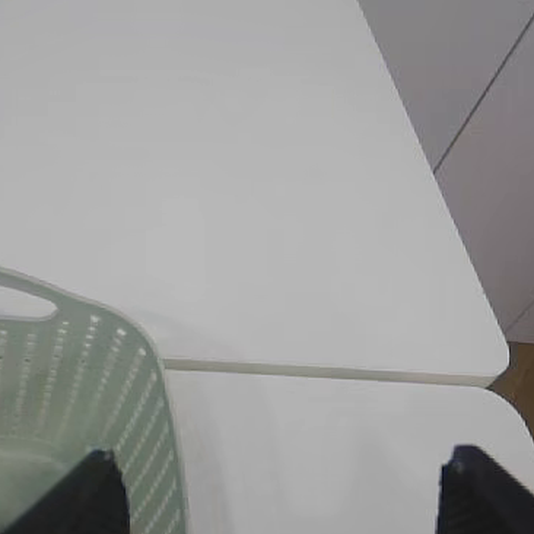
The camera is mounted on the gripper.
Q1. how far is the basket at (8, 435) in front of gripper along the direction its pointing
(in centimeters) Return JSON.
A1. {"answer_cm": 17.2}

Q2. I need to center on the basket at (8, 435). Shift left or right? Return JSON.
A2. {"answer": "left"}

